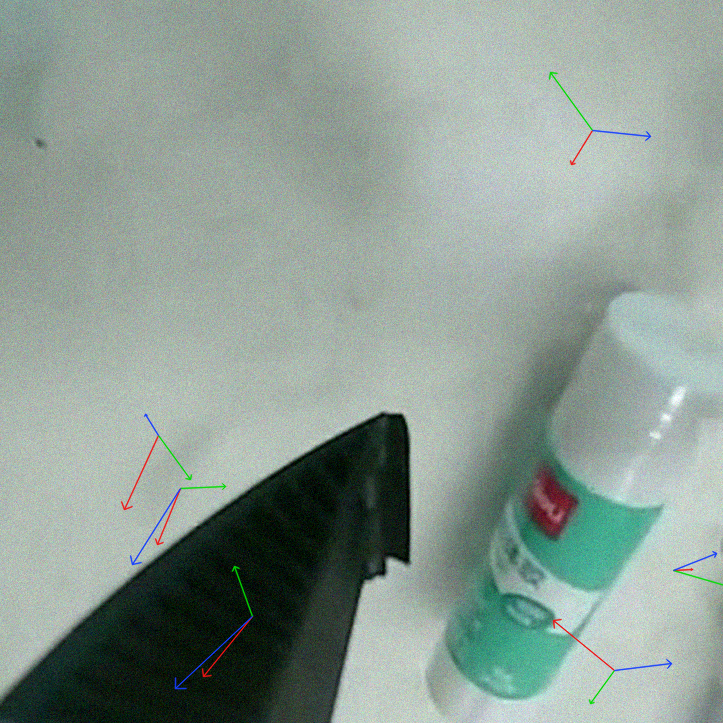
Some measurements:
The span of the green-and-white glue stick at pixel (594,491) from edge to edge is 1.9cm.
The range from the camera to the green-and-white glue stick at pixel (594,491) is 14.6cm.
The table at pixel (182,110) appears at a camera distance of 14.3cm.
